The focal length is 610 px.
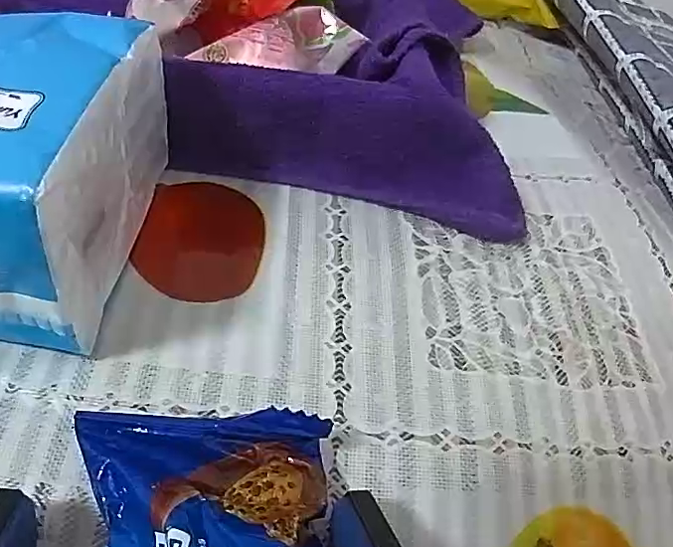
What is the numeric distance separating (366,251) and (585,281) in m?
0.076

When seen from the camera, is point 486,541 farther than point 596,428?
No

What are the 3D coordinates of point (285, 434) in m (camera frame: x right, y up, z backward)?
(-0.010, -0.032, -0.121)

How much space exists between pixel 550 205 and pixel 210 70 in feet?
0.426

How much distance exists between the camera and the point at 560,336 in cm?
17.2

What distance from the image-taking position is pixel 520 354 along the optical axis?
165 millimetres

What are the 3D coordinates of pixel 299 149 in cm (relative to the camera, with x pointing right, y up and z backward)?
(-1.1, 4.0, -19.4)

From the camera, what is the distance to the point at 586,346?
0.562 ft

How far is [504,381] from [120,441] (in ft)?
0.323

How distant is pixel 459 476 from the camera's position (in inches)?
5.26

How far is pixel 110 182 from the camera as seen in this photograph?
0.136 meters

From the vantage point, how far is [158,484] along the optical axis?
4.08 inches

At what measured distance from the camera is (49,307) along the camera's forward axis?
12.1cm

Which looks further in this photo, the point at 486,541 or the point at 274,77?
the point at 274,77

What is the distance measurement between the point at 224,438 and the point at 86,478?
3.2 cm

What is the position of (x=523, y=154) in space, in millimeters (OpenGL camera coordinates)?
(79, 49, -243)

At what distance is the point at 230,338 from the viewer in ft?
0.496

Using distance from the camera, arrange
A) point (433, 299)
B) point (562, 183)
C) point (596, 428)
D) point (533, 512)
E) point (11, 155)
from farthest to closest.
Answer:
point (562, 183) > point (433, 299) > point (596, 428) > point (533, 512) > point (11, 155)

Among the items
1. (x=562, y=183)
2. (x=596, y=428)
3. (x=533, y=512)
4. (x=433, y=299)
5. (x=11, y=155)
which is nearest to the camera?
(x=11, y=155)

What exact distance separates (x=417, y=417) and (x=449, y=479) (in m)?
0.018

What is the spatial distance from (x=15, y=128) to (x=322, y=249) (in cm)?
9.5

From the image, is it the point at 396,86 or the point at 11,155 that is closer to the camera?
the point at 11,155

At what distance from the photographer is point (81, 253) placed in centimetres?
12.4
